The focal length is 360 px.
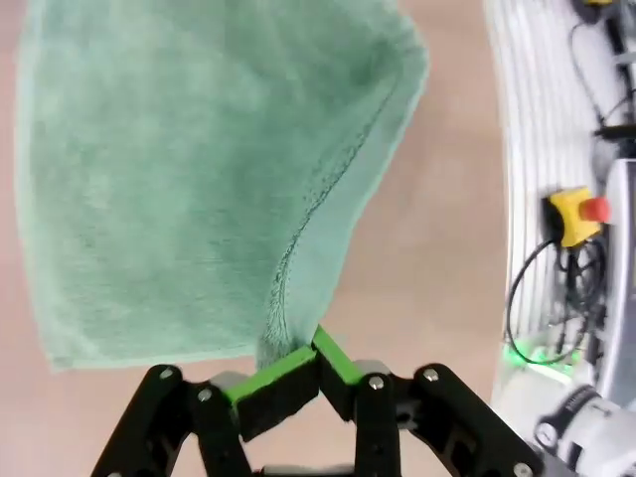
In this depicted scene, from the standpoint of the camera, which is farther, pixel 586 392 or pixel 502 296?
pixel 586 392

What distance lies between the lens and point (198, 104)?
0.737ft

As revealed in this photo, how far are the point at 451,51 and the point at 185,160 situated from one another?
238 millimetres

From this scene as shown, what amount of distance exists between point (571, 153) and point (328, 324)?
1.738 feet

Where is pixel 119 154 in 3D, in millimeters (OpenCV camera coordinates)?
(-134, -61, 216)

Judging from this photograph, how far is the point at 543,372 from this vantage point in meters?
0.466

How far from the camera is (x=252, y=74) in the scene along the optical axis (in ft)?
0.755

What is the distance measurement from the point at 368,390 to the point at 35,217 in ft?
0.813

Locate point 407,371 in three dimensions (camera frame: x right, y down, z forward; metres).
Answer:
(0.079, 0.110, 0.295)

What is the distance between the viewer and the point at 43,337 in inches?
8.37

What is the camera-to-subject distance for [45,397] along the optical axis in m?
0.216

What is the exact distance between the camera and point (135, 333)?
233 millimetres

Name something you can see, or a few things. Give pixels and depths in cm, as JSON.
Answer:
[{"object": "flat tan table", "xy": [438, 248], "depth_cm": 28.7}, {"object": "red button", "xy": [597, 210], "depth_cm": 39.9}, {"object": "small green light", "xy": [538, 354], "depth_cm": 49.9}, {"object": "white ribbed panel", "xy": [537, 109], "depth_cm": 46.3}, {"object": "soft green terry towel", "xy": [179, 168], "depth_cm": 22.8}]

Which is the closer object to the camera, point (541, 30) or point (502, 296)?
point (502, 296)

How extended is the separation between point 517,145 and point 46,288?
0.578 meters

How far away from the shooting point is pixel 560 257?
51.1 cm

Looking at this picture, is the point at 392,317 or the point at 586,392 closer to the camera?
the point at 392,317

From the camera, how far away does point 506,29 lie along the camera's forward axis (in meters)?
0.432
